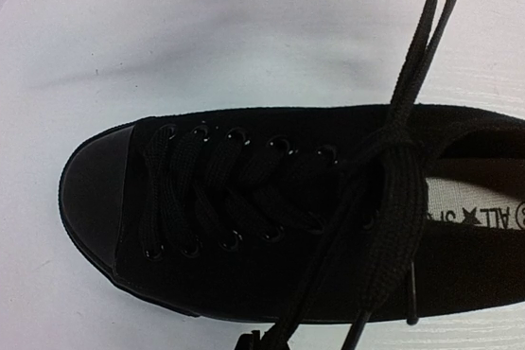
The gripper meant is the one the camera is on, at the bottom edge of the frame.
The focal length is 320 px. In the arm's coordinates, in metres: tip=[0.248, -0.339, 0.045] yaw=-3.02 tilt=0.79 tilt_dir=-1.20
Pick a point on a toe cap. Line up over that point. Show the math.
Toe cap: at (91, 188)
Spot straight below the gripper: (290, 325)
Gap right in the image: about -0.082 m
Gap up in the image: about 0.057 m
Image right, in the arm's axes = (cos(yaw), sin(yaw)) = (cos(-3.02), sin(-3.02)) = (-0.993, -0.121)
Image up, in the arm's axes = (-sin(yaw), cos(yaw)) = (0.121, -0.993)
Move = gap right * image right + gap up * image up = -0.082 * (-0.993, -0.121) + 0.057 * (0.121, -0.993) = (0.088, -0.047) m
Target = tip + move = (0.248, -0.339) + (0.088, -0.047) = (0.336, -0.386) m
Distance to move = sqrt(0.088^2 + (-0.047)^2) = 0.100 m
Lined up before the move (within 0.02 m)? 0.100 >= 0.02, so no
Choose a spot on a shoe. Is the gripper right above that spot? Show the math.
Shoe: at (288, 217)
Spot straight below the gripper: (290, 325)
Gap right in the image: about 0.009 m
Gap up in the image: about 0.039 m
Image right, in the arm's axes = (cos(yaw), sin(yaw)) = (cos(-3.02), sin(-3.02)) = (-0.993, -0.121)
Image up, in the arm's axes = (-sin(yaw), cos(yaw)) = (0.121, -0.993)
Move = gap right * image right + gap up * image up = 0.009 * (-0.993, -0.121) + 0.039 * (0.121, -0.993) = (-0.004, -0.040) m
Target = tip + move = (0.248, -0.339) + (-0.004, -0.040) = (0.244, -0.379) m
Distance to move = sqrt((-0.004)^2 + (-0.040)^2) = 0.040 m
Lined up (within 0.02 m)? 0.040 >= 0.02, so no
